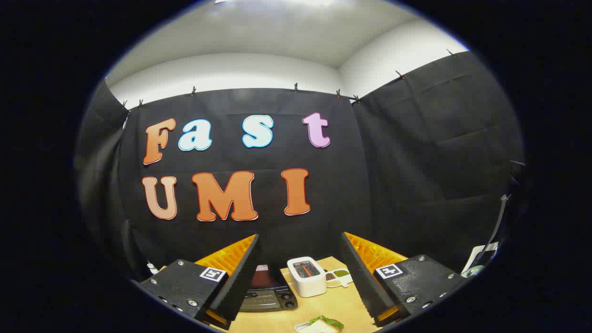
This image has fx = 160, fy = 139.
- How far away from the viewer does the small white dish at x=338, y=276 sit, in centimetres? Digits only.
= 53.7
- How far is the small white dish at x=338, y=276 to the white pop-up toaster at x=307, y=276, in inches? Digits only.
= 9.6
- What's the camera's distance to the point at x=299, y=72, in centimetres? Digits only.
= 178.8
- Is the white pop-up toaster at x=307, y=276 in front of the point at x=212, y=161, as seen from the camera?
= Yep.
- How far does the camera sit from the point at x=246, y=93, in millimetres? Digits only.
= 914
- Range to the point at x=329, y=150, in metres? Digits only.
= 0.982
